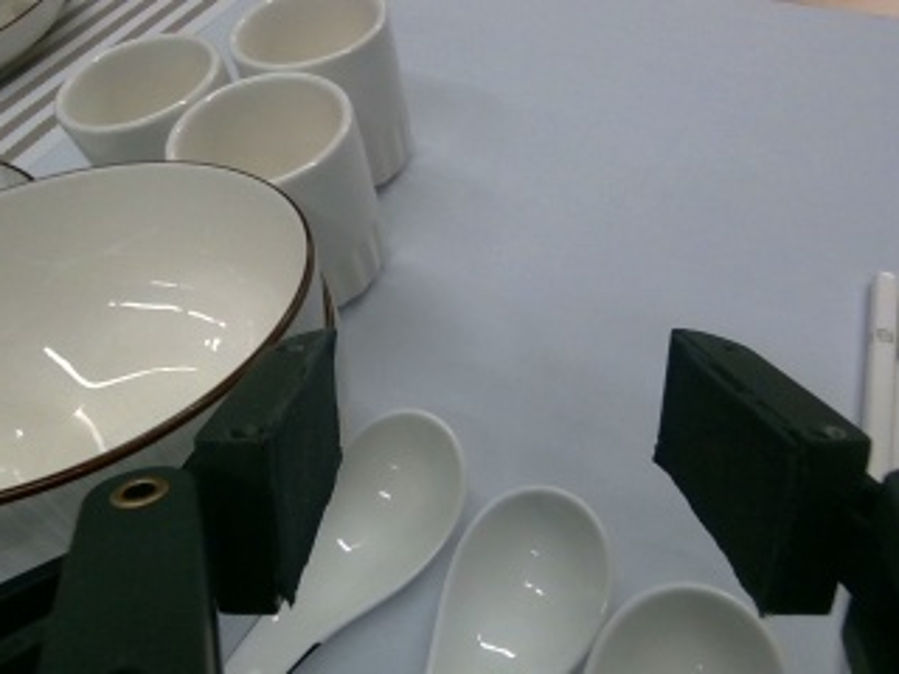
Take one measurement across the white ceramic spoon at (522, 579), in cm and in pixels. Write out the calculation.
True size: about 4.3 cm
Edges: (448, 579), (611, 579)
Size in the image = 611 - 448 = 163 px
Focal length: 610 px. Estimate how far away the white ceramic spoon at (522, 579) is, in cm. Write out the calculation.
Depth = focal length * true size / size in the image = 610 * 4.3 / 163 = 16.1 cm
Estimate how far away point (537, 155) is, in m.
0.280
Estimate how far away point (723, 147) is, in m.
0.269
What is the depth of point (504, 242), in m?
0.252
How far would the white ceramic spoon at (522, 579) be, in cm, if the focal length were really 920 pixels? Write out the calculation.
Depth = focal length * true size / size in the image = 920 * 4.3 / 163 = 24.3 cm
